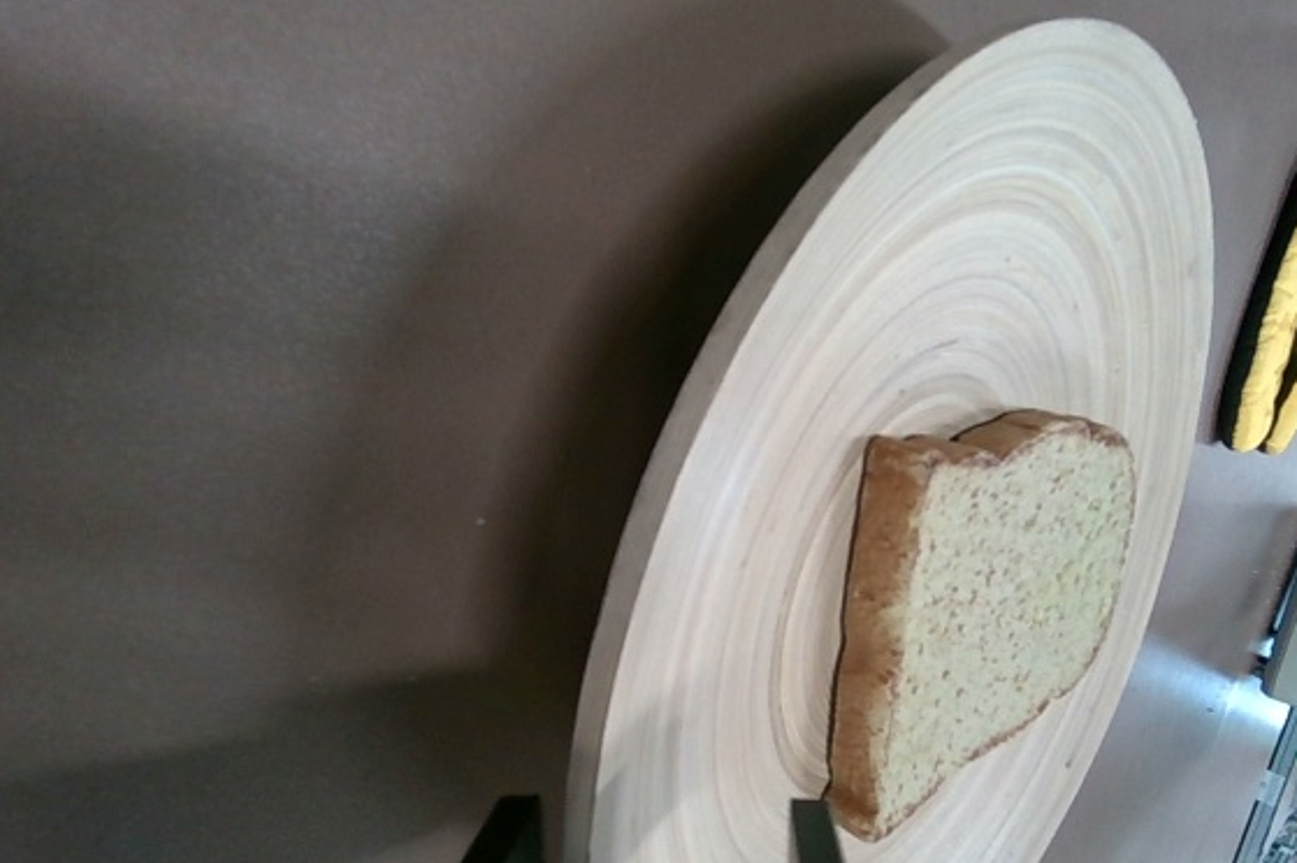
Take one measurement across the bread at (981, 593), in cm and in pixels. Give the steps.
Physical size: about 11.5 cm
Edges: (954, 772), (1009, 412)
Size in the image = sqrt((1009 - 954)^2 + (772 - 412)^2) = 364 px
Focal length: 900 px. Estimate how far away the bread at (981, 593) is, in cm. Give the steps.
Distance from the camera = focal length * physical size / size in the image = 900 * 11.5 / 364 = 28.4 cm
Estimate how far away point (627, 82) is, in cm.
16.2
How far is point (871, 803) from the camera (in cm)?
25.6
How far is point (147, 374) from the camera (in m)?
0.118
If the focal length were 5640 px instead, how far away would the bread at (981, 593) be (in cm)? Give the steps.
Distance from the camera = focal length * physical size / size in the image = 5640 * 11.5 / 364 = 178.2 cm
